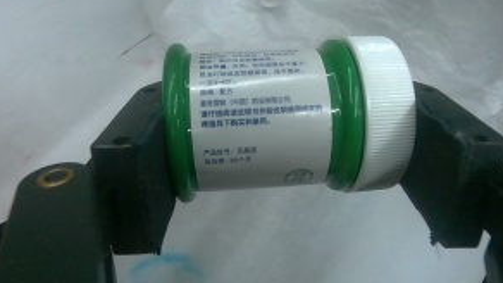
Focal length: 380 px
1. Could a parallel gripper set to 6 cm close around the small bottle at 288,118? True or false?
true
